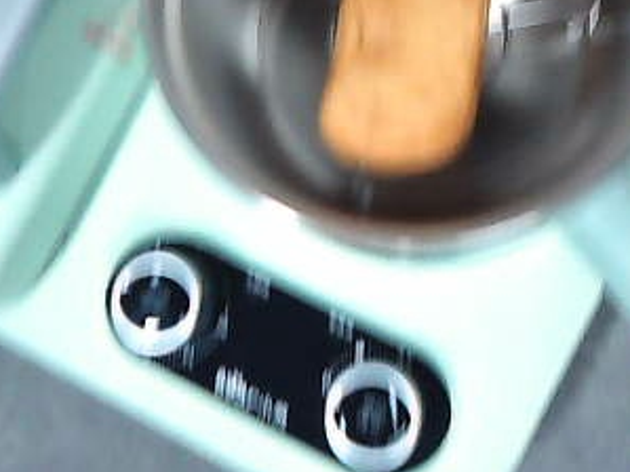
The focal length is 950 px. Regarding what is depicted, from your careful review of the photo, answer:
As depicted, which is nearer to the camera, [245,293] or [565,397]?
[245,293]

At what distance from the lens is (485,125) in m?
0.29

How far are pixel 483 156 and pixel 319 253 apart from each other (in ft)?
0.28

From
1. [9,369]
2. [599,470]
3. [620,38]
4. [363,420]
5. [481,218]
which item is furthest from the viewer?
[9,369]

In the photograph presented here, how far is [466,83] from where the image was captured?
10.49 inches

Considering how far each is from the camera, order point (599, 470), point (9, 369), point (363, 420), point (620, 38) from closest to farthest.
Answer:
point (620, 38), point (363, 420), point (599, 470), point (9, 369)

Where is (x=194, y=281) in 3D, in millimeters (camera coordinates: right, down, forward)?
(-42, 16, 333)

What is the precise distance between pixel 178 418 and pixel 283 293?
0.06 m

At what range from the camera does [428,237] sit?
0.26 m

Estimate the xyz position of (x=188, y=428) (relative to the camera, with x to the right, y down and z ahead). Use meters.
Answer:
(-0.046, 0.071, 0.351)

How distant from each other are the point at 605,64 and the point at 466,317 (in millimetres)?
104

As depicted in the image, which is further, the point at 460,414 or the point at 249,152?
the point at 460,414

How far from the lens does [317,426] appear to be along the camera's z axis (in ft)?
1.12

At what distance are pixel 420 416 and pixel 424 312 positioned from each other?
37mm

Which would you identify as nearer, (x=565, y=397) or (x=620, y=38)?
(x=620, y=38)

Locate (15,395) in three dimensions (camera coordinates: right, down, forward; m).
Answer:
(-0.130, 0.069, 0.416)

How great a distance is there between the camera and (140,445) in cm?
40.7

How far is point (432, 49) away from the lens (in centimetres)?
26.3

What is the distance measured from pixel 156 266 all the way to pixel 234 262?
30 mm

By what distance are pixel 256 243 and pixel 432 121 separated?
105 mm

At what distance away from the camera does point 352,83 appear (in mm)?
268

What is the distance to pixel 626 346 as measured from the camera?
38.3 cm

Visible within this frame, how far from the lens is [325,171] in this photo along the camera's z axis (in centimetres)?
28.2
